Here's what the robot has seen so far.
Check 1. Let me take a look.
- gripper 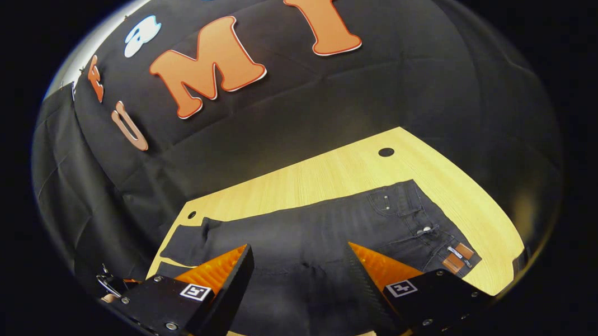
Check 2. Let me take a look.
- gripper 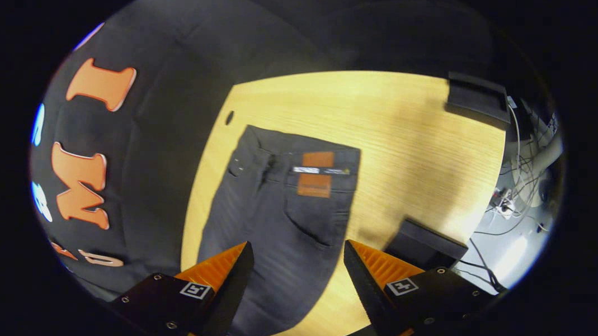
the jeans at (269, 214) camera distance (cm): 24.9
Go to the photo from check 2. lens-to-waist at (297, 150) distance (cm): 24.5
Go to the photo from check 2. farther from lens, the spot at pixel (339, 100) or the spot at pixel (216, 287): spot at pixel (339, 100)
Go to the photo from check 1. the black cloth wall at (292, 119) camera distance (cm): 56.8
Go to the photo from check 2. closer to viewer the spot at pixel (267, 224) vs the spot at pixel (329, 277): spot at pixel (329, 277)
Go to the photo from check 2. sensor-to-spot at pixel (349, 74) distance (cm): 23.7
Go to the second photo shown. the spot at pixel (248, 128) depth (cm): 39.5
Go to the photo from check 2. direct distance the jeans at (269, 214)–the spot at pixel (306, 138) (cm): 13.5
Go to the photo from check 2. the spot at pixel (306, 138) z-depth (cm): 24.7
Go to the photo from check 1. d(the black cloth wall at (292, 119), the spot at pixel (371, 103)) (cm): 29.2
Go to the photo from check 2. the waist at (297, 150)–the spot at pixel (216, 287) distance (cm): 20.8
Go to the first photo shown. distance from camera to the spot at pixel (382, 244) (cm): 27.7
